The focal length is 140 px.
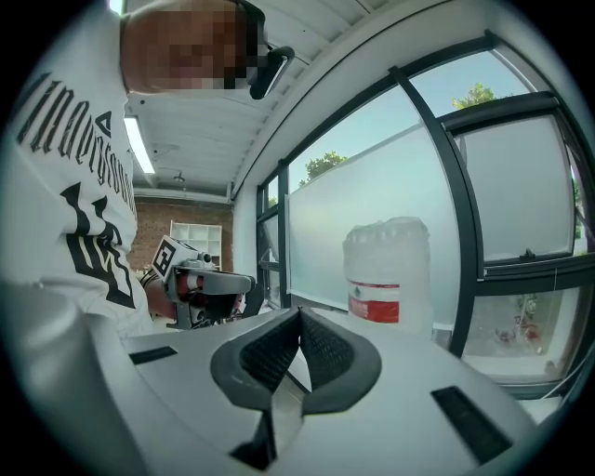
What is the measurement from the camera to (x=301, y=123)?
4.191ft

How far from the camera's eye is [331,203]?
1.220 m

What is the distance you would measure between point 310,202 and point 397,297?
1.290 metres

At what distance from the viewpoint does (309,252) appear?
146.3 cm

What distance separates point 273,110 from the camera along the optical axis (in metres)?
1.312

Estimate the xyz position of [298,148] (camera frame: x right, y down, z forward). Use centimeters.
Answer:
(0.0, -115.4, 162.6)

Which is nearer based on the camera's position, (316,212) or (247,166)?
(316,212)

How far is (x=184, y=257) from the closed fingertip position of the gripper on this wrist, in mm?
227

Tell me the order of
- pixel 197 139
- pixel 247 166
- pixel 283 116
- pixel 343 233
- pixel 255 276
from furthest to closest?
pixel 255 276 > pixel 247 166 > pixel 197 139 > pixel 283 116 > pixel 343 233

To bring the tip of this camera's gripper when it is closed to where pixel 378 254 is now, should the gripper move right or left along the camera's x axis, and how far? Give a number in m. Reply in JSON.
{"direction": "right", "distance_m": 0.207}

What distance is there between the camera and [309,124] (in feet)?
4.212

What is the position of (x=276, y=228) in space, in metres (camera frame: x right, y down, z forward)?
(-0.336, -0.146, 2.093)

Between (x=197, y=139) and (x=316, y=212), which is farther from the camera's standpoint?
(x=197, y=139)

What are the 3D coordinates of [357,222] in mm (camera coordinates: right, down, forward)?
(442, -115, 1011)

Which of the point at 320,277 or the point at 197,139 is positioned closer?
the point at 320,277

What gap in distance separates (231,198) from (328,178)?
276.0 centimetres

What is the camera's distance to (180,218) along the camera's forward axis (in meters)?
2.684

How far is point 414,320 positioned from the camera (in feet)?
0.842

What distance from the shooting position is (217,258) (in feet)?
9.319

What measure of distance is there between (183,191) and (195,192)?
0.273 metres

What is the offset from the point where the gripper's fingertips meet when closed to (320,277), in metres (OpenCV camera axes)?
(0.214, 0.332, 1.218)

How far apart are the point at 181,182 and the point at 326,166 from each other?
10.549 feet

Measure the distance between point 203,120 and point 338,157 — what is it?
5.810 ft

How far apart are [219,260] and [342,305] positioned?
9.111 ft

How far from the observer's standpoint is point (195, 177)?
2469 mm

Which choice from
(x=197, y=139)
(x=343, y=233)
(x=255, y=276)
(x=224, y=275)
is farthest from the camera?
(x=255, y=276)

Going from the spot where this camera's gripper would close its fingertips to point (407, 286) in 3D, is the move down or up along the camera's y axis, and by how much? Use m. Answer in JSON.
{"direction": "down", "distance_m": 0.062}
